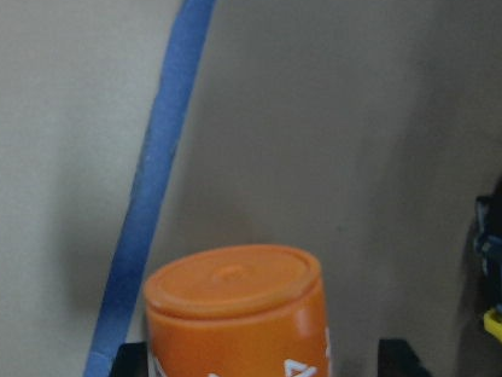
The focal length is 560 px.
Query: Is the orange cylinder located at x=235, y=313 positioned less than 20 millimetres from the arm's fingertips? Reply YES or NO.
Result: NO
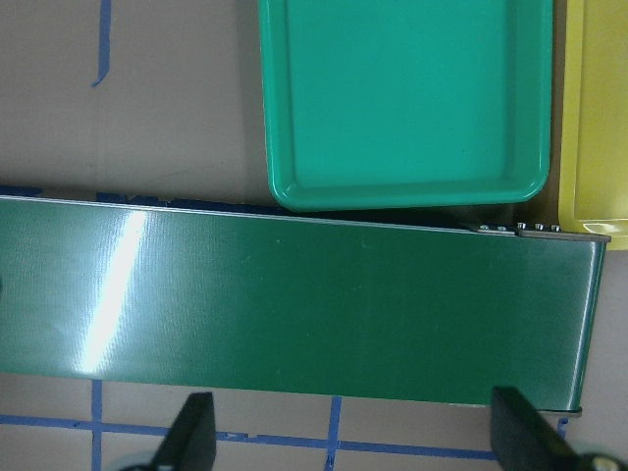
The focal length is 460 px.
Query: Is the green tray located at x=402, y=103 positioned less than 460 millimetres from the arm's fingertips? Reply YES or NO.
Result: YES
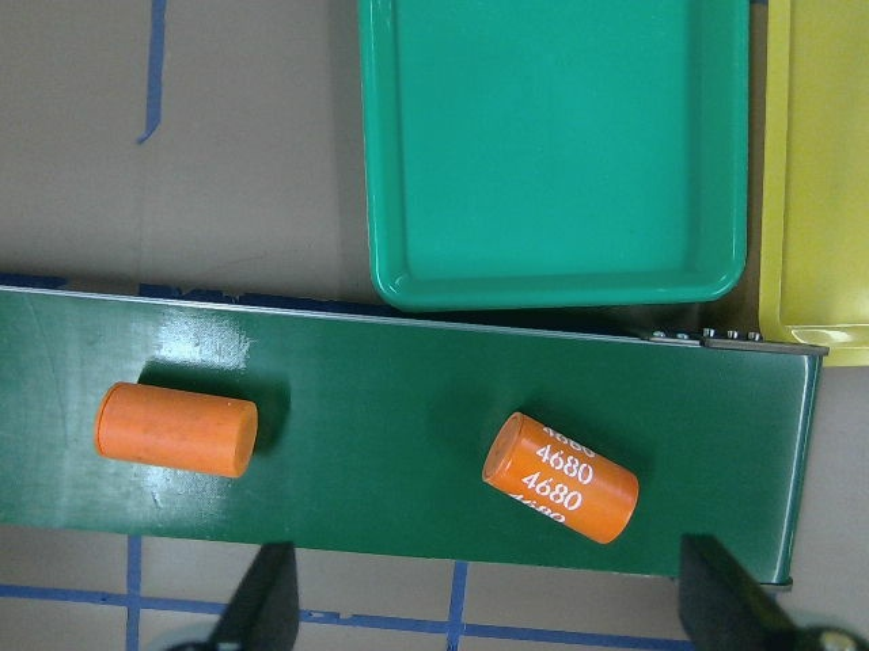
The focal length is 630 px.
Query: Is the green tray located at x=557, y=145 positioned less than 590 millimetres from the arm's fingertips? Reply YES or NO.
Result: YES
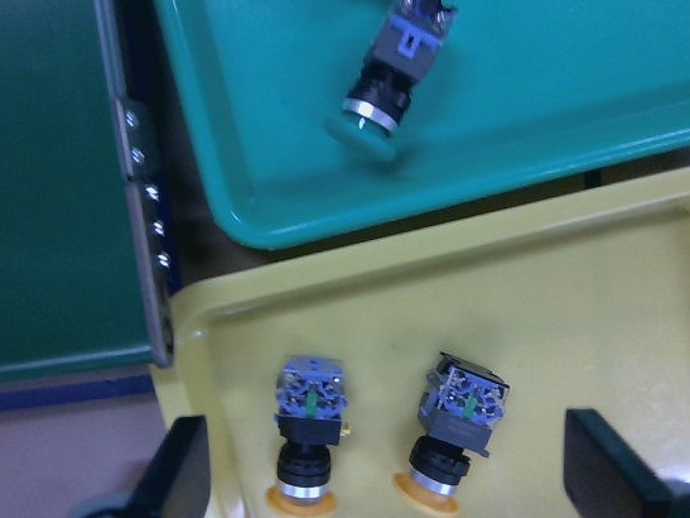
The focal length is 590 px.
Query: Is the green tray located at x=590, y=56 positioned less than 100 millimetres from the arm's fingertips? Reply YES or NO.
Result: NO
